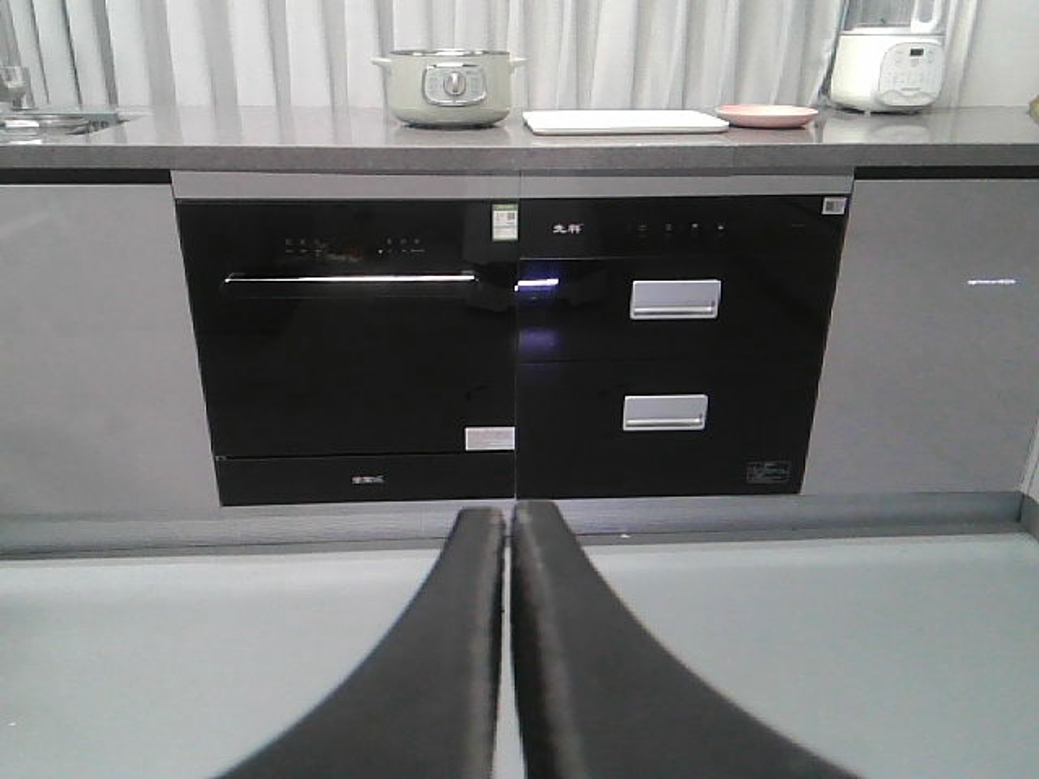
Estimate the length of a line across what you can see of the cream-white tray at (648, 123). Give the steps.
True span ≈ 38.5 cm
Opposite edges: (525, 123), (728, 123)
Apparent span = 728 − 525 = 203 px
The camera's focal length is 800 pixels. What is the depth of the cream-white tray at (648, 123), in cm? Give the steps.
Distance from the camera = focal length × true span / apparent span = 800 × 38.5 / 203 = 151.7 cm
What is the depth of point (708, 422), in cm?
160.5
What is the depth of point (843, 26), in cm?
189.0
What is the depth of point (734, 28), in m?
1.890
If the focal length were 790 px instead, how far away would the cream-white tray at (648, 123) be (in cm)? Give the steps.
Distance from the camera = focal length × true span / apparent span = 790 × 38.5 / 203 = 149.8 cm
